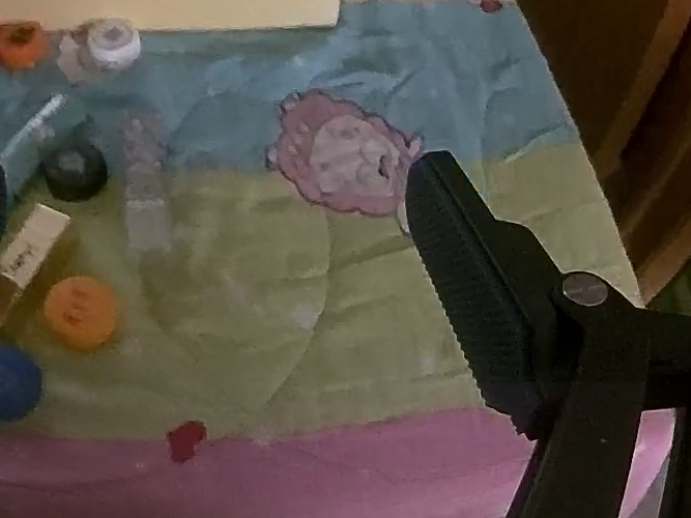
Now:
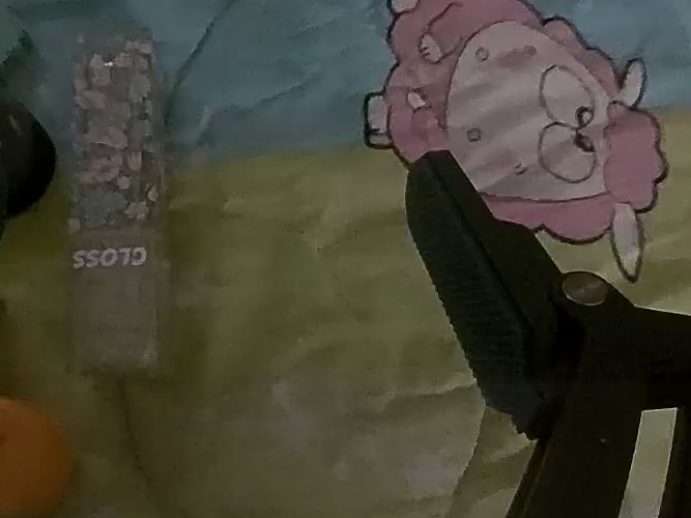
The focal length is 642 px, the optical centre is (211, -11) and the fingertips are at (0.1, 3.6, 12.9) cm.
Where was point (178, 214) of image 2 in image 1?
[175, 197]
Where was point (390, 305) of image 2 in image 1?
[280, 235]
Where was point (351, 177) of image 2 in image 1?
[259, 181]
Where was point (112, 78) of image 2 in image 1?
[144, 128]
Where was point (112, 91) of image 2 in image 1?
[144, 134]
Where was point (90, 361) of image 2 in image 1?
[139, 249]
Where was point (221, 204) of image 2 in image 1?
[195, 192]
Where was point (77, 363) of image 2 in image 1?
[129, 253]
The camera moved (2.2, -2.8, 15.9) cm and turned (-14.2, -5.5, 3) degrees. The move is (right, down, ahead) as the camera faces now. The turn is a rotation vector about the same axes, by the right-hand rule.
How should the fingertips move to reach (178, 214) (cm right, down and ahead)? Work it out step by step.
In image 1: (175, 197)
Lens distortion: small
Without the rotation = (175, 197) rotated by (14.2, 5.5, -3) degrees = (244, 31)
Shift in y = 31 - 214 = -183 px
Pixels from centre = 31 - (-11) = 42 px
Depth = (focal length · move down - pixels from centre · move ahead) / shift = (642 · (-2.8) - 42 · 15.9) / (-183) = (-1797.6 - 667.8) / (-183) = -2465.4 / (-183) = 13.5 cm
Right of the camera ≈ -0.7 cm
Down from the camera ≈ 5.0 cm
From the fingertips = (right, down, depth) - fingertips = (-0.7, 5.0, 13.5) - (0.1, 3.6, 12.9) = (-0.8, 1.4, 0.6) cm
Between the fingers? maybe
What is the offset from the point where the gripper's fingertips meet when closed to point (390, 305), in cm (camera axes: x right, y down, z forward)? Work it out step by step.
In image 1: (280, 235)
Lens distortion: significant, but it mostly cancels in the depth
Without the rotation = (280, 235) rotated by (14.2, 5.5, -3) degrees = (346, 62)
Shift in y = 62 - 305 = -243 px
Pixels from centre = 62 - (-11) = 73 px
Depth = (focal length · move down - pixels from centre · move ahead) / shift = (642 · (-2.8) - 73 · 15.9) / (-243) = (-1797.6 - 1160.7) / (-243) = -2958.3 / (-243) = 12.2 cm
Right of the camera ≈ 3.8 cm
Down from the camera ≈ 6.8 cm
From the fingertips = (right, down, depth) - fingertips = (3.8, 6.8, 12.2) - (0.1, 3.6, 12.9) = (3.7, 3.2, -0.7) cm
Between the fingers? no
